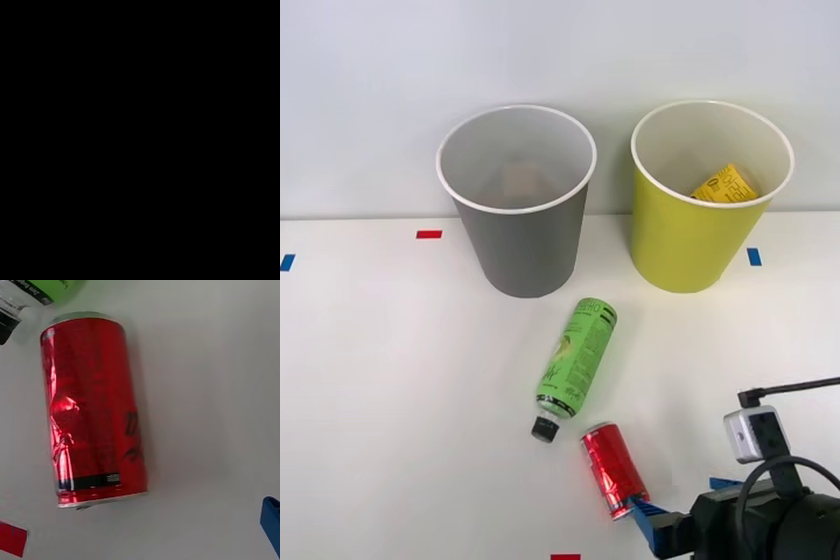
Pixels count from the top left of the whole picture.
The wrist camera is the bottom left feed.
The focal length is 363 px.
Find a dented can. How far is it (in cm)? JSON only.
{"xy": [93, 411], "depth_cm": 19.0}
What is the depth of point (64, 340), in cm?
19.7
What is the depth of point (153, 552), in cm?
22.1
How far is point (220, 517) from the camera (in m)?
0.21
